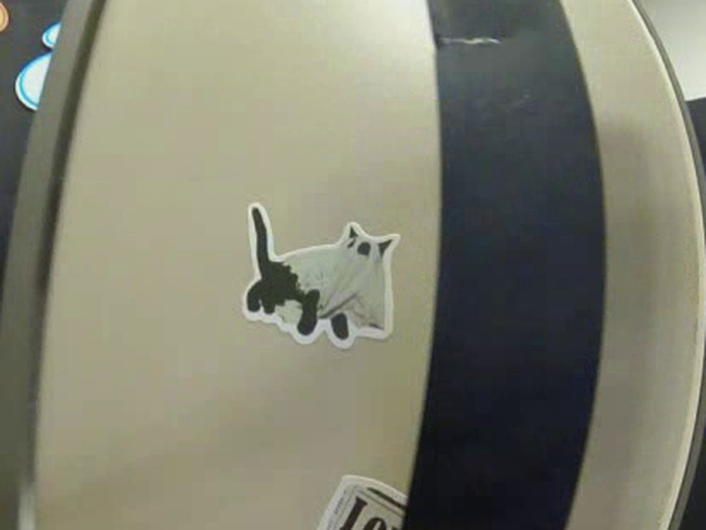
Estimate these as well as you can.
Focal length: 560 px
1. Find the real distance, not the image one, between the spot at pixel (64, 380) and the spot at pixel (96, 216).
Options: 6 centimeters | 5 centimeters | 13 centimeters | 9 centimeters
9 centimeters
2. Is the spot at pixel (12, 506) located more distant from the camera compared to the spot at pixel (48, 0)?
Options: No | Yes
No
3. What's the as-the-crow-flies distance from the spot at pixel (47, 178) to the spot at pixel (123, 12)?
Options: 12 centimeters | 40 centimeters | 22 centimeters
12 centimeters
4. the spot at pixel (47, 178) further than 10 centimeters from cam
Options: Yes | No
Yes
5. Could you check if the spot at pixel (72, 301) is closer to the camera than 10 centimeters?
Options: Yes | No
No
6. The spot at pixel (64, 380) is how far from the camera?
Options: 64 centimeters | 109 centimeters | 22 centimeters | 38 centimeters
22 centimeters
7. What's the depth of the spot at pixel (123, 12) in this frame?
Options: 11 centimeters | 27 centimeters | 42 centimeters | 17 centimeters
27 centimeters
